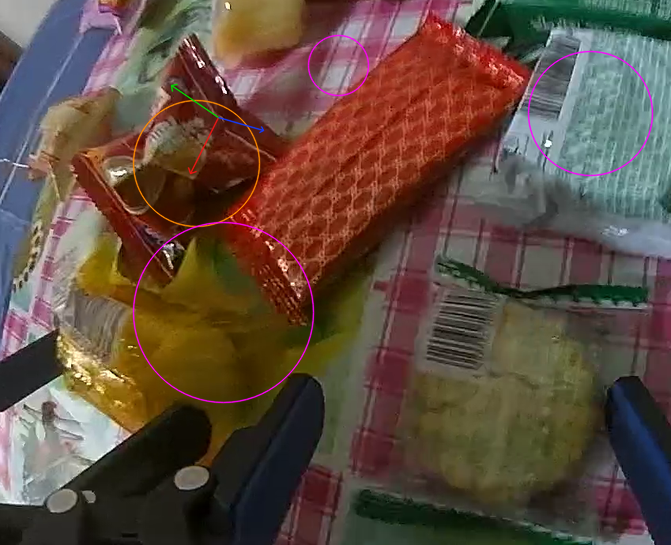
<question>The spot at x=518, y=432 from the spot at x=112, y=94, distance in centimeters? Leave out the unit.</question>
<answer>26</answer>
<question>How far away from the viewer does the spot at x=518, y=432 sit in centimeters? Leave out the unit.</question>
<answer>10</answer>
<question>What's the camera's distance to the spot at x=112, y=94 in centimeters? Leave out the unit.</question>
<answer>24</answer>
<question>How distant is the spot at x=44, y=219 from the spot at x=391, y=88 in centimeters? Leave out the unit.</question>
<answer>26</answer>
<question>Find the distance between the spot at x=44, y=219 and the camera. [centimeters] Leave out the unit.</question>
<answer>30</answer>
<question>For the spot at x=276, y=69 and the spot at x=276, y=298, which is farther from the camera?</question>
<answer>spot at x=276, y=69</answer>
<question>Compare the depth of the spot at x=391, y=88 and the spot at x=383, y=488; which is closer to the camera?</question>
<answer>spot at x=383, y=488</answer>
